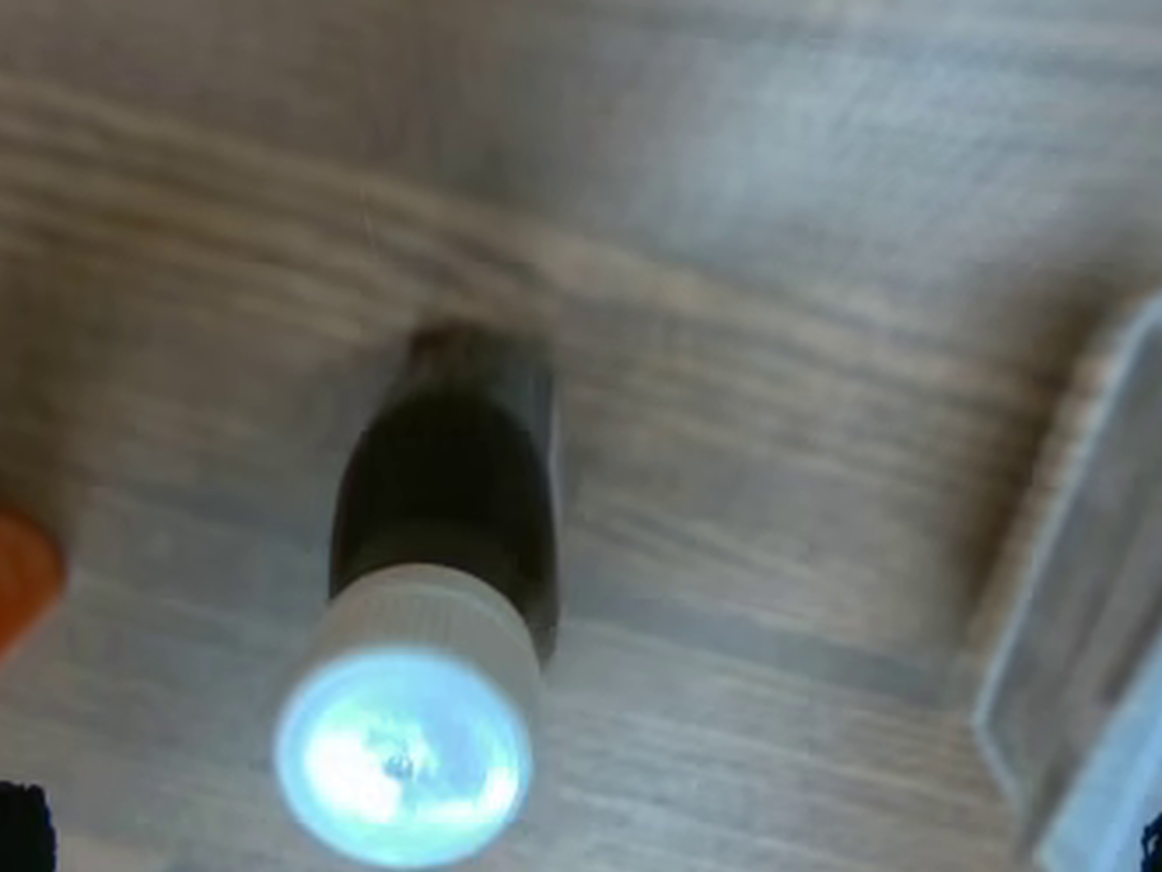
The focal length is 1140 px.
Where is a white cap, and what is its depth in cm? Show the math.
Pixel: (400, 737)
Edge pixels: (368, 859), (462, 576)
Span in the image = √((462 − 368)² + (859 − 576)²) = 298 px
True span ≈ 3.3 cm
Depth = focal length × true span / span in the image = 1140 × 3.3 / 298 = 12.6 cm
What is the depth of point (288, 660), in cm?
24.2
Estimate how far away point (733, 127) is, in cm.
21.1
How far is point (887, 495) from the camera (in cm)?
23.2
